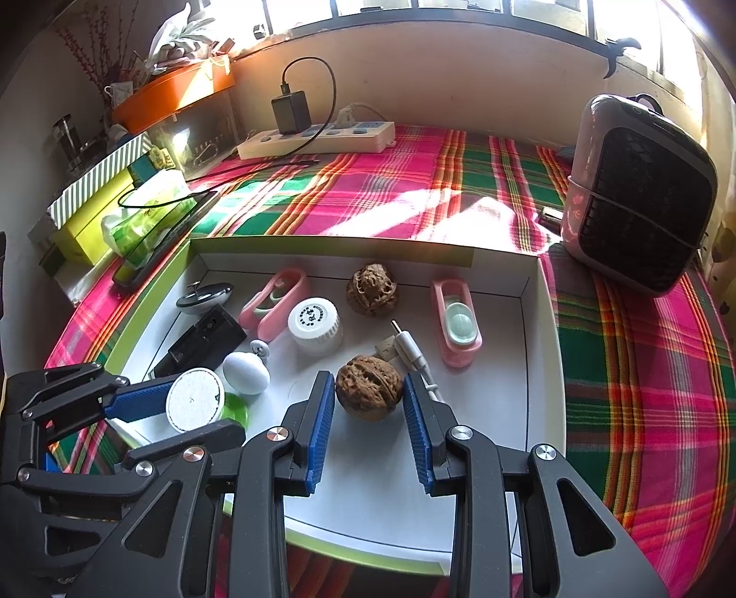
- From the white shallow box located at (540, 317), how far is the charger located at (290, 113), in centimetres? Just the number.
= 41.0
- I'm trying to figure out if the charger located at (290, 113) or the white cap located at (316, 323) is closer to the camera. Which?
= white cap
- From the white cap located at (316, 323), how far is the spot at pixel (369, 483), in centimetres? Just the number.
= 8.2
